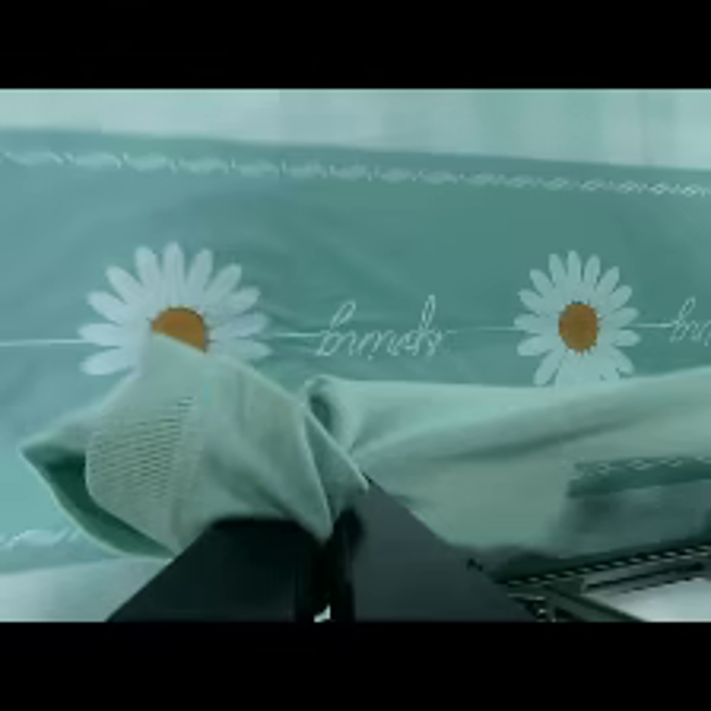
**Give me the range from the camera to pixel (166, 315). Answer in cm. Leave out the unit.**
46.0

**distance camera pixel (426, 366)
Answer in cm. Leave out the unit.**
52.5

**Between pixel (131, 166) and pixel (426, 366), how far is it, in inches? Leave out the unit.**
9.1

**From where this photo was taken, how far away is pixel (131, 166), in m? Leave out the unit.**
0.460

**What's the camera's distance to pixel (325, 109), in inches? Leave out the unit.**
20.1

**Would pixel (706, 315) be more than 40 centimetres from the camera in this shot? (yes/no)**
Yes.

